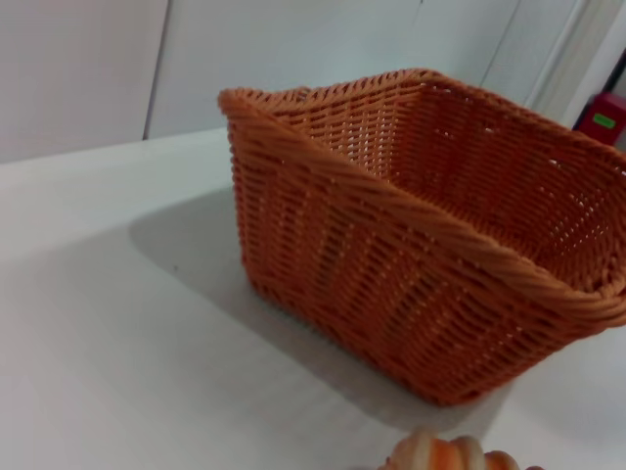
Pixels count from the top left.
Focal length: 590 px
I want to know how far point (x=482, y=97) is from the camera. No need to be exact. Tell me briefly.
428 millimetres, roughly.
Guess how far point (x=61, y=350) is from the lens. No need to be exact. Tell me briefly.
It's roughly 237 millimetres from the lens.
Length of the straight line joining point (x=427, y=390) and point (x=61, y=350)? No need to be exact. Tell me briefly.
154 millimetres
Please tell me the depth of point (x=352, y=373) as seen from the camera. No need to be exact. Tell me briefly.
Roughly 276 millimetres from the viewpoint.
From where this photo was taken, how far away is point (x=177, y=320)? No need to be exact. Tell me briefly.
It's 272 millimetres away.
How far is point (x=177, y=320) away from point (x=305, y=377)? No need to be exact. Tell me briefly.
Estimated: 64 millimetres.
